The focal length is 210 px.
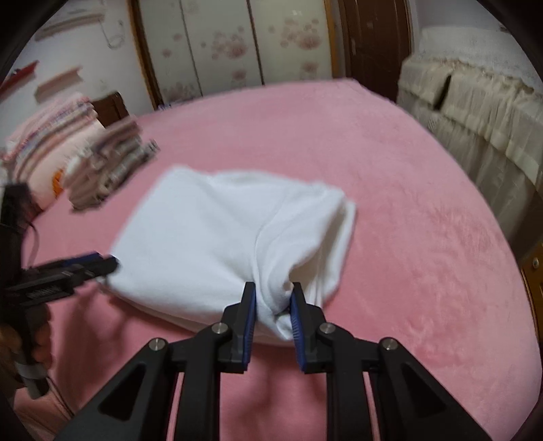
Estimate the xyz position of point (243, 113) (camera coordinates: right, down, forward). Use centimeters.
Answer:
(-10.3, -42.3, 63.6)

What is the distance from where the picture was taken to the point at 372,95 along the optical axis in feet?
2.17

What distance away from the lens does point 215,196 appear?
0.680ft

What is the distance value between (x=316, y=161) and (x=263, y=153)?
108 millimetres

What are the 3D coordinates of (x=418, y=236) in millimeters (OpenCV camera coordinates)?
(163, 3, 190)

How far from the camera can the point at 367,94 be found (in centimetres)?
68.8

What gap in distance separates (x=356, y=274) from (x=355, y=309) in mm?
35

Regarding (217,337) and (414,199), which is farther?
(414,199)

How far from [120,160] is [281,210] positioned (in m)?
0.51

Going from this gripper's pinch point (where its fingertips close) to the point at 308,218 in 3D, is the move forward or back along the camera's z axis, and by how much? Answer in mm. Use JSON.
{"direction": "forward", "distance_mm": 38}

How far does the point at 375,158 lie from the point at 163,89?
8.737 ft

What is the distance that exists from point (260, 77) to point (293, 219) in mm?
2158

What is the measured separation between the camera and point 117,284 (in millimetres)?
150

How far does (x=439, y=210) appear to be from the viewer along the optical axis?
20.8 cm

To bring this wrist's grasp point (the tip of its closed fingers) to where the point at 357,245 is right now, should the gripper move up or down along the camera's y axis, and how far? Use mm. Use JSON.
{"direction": "up", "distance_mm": 25}

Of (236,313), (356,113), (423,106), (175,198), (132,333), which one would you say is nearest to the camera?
(236,313)

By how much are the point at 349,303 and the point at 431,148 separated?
0.39 m

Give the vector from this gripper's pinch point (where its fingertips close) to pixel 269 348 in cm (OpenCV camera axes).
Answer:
(-0.3, 5.4, 1.8)

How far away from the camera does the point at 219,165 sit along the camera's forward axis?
1.196 ft

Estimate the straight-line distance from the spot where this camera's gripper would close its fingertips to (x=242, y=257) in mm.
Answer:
39

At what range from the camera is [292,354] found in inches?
5.57

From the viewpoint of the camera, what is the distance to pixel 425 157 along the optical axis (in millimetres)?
293

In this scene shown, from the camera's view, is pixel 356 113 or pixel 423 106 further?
pixel 423 106

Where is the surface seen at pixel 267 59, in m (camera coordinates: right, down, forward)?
(-0.044, -1.698, 1.492)

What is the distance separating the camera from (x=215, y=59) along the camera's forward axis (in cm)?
151.5

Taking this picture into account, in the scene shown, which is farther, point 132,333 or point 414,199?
point 414,199

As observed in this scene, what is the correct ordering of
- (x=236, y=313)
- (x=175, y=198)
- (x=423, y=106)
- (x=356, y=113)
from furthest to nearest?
1. (x=423, y=106)
2. (x=356, y=113)
3. (x=175, y=198)
4. (x=236, y=313)
